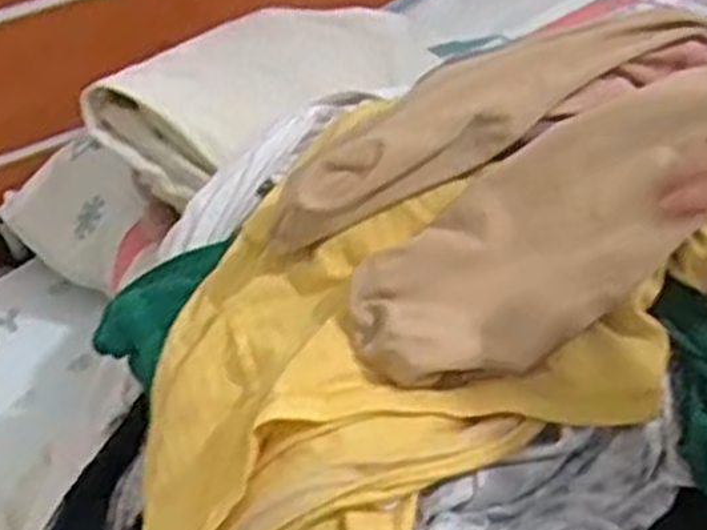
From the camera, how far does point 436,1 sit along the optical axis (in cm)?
120.9

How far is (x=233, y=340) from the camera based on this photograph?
0.57m

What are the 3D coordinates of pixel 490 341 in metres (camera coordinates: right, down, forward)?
(0.070, 0.039, 0.513)

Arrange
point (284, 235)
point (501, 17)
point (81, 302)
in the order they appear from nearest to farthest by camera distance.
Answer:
point (284, 235)
point (81, 302)
point (501, 17)

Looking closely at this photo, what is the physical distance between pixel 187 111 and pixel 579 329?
0.35 m

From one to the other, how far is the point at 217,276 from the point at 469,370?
0.583ft

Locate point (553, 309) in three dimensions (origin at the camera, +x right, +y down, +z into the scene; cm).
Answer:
(10.6, 2.4, 53.4)

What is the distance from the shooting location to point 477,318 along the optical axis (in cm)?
51.8

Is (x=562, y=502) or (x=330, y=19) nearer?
(x=562, y=502)

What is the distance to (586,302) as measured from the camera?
1.765 feet

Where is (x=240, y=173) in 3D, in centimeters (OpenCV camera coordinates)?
(-7.6, -6.1, 68.9)

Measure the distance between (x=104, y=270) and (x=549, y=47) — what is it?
0.45m

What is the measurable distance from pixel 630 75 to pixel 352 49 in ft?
1.12

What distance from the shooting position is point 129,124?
744 mm

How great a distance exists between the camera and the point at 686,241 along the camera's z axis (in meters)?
0.53

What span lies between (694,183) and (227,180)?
1.143 ft

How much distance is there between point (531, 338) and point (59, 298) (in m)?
0.51

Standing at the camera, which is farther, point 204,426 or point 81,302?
point 81,302

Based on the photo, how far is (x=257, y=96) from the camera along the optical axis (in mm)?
804

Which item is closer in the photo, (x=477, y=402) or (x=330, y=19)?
(x=477, y=402)

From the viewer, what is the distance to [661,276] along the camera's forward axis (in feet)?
1.80

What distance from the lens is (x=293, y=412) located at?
0.49m

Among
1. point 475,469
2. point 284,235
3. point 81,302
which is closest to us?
point 475,469
